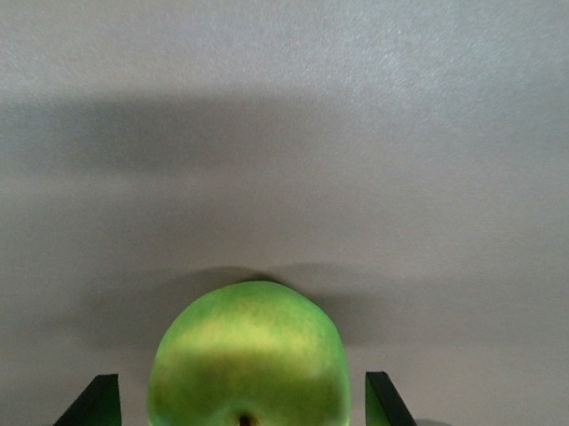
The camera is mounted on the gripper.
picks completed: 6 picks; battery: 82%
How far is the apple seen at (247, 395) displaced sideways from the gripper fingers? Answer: right: 0.3 centimeters
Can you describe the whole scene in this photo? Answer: A green apple sits at the bottom of the view, between the two dark tips of a gripper. The surface behind it is plain and grey, with soft shadows across it.
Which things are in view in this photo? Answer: A green apple, two dark gripper tips and a grey surface
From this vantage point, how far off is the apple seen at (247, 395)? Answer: roughly 13.5 centimeters
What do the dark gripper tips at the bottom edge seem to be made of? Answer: Dark plastic or rubber
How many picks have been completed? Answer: 6 picks
